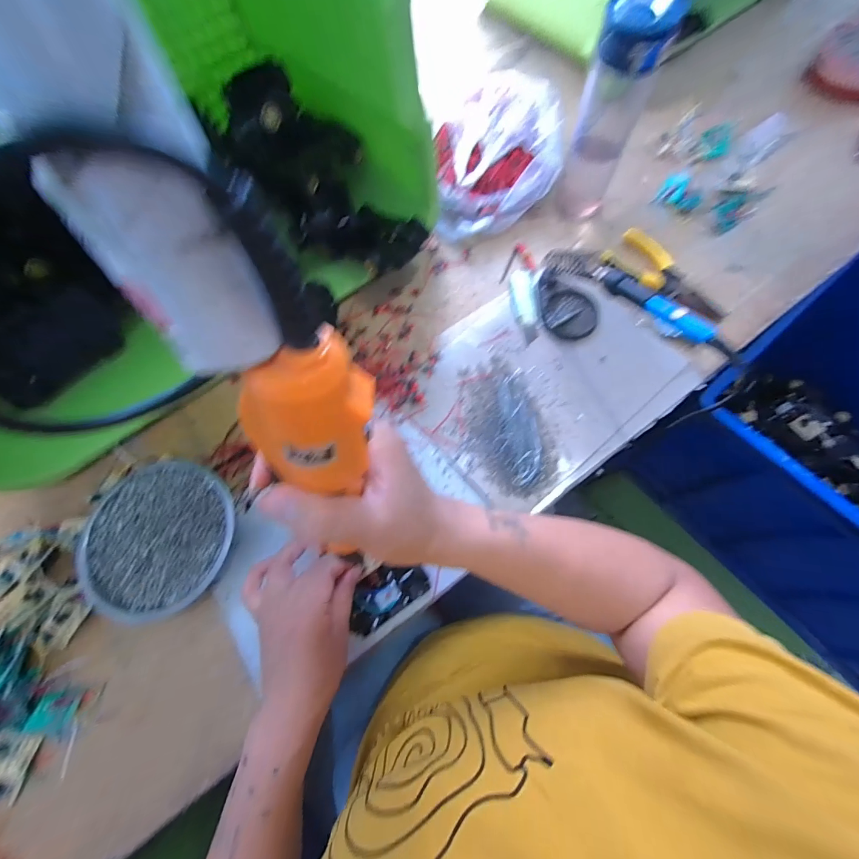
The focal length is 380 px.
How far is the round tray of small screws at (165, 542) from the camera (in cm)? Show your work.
Edge pixels: (154, 462), (154, 620)
Actual span across the view ~ 16.1 cm
Apparent span = 620 - 462 = 158 px
Depth = focal length * actual span / apparent span = 380 * 16.1 / 158 = 38.7 cm
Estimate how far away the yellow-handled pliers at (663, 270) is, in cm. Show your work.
Edge pixels: (608, 250), (723, 321)
Actual span across the view ~ 16.9 cm
Apparent span = sqrt((723 - 608)**2 + (321 - 250)**2) = 135 px
Depth = focal length * actual span / apparent span = 380 * 16.9 / 135 = 47.6 cm
